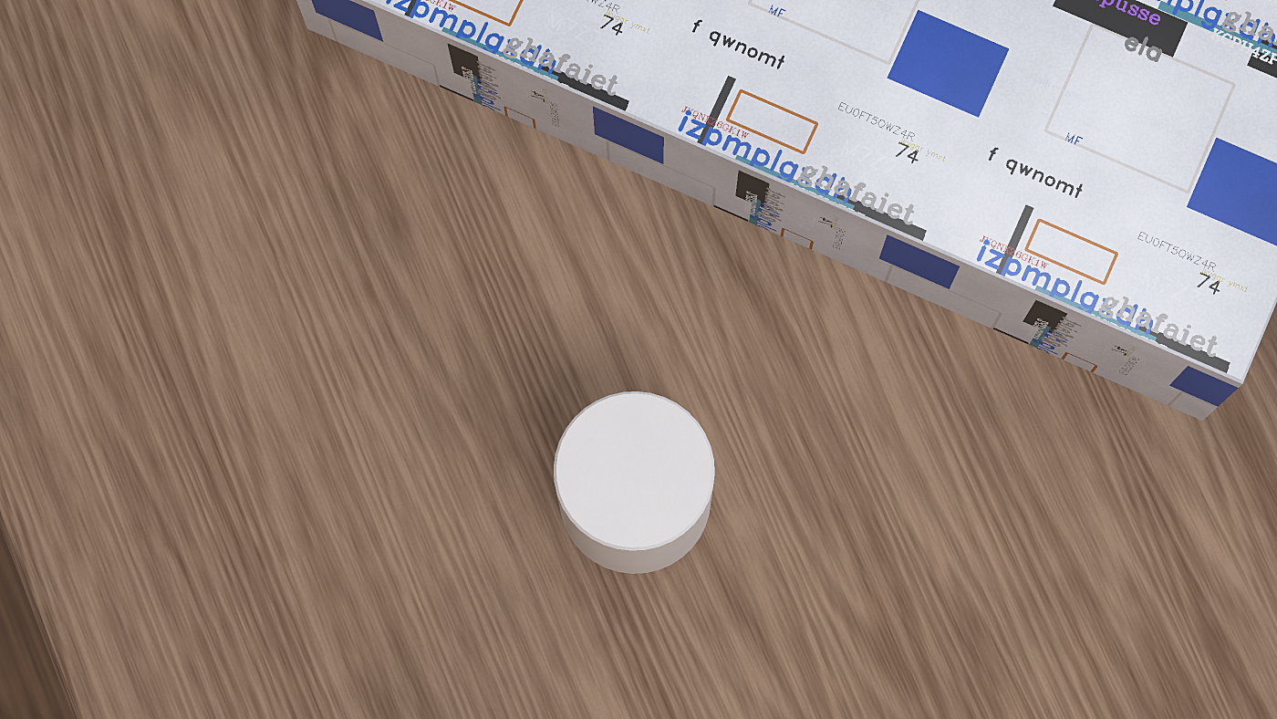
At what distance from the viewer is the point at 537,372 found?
2.665ft

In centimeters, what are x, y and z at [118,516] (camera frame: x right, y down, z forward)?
(-15.3, 4.6, 80.4)

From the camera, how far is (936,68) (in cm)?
77.1

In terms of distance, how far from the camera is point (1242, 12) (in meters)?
0.774

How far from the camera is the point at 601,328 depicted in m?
0.815

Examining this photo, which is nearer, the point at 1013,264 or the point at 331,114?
the point at 1013,264

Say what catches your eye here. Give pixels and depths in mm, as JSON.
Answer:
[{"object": "cylinder", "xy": [634, 482], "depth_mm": 753}]

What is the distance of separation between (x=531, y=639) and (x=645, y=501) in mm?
69

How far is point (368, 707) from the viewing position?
31.19 inches

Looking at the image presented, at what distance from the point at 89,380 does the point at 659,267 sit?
0.568ft

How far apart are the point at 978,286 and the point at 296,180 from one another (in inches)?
8.21

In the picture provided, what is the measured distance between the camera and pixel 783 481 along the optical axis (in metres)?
0.805

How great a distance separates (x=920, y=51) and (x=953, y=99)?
0.66 inches

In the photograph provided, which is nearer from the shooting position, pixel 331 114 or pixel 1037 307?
pixel 1037 307

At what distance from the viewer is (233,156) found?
0.826 meters

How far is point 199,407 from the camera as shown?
810 mm

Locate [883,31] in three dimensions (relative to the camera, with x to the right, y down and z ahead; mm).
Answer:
(69, -93, 774)
